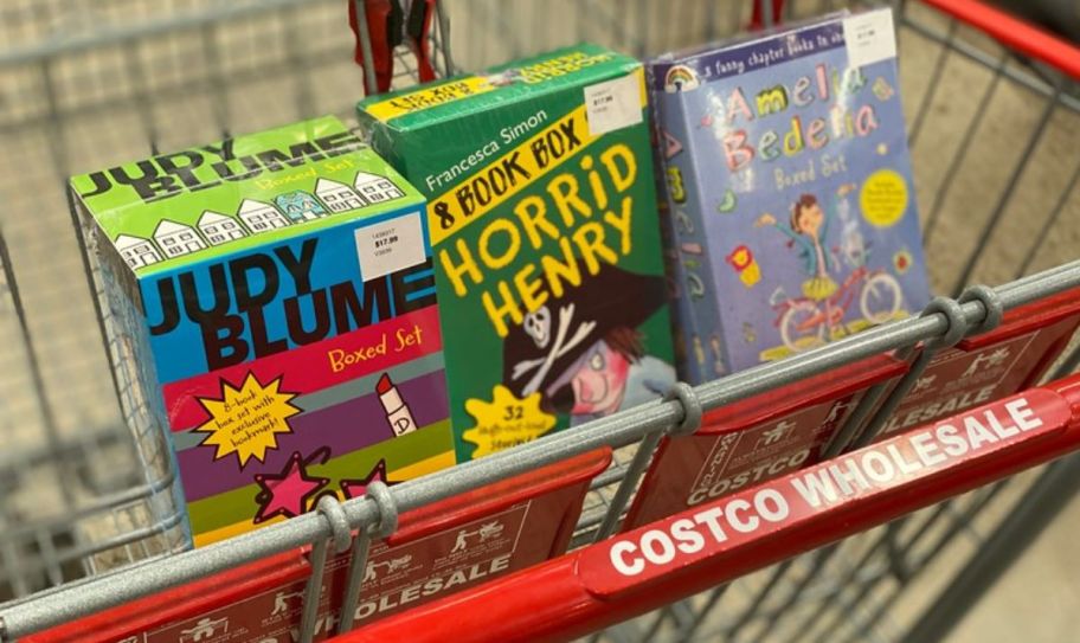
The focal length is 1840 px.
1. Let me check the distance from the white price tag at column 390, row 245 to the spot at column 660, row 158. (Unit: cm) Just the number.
19.4
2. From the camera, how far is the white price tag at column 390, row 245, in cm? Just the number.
84.3
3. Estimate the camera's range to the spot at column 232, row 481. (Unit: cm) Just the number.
85.6
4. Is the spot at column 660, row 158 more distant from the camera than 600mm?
Yes.
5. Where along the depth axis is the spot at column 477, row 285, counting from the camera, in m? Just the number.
0.930
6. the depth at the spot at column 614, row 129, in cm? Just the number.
94.0
